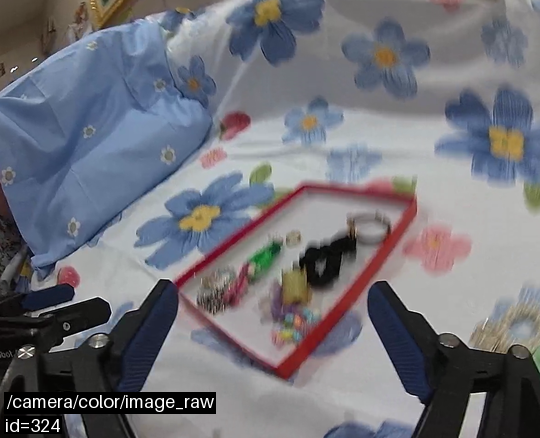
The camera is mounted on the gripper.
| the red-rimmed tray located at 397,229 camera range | 31.4 cm |
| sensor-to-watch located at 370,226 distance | 36.8 cm |
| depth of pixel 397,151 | 46.5 cm |
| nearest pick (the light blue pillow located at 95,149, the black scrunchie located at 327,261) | The black scrunchie |
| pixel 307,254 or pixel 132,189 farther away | Pixel 132,189 |
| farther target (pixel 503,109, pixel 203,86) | Pixel 203,86 |
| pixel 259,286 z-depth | 34.3 cm |
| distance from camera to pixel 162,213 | 57.8 cm |
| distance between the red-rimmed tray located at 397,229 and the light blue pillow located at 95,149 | 76.4 cm |
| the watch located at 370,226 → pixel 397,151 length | 18.9 cm |
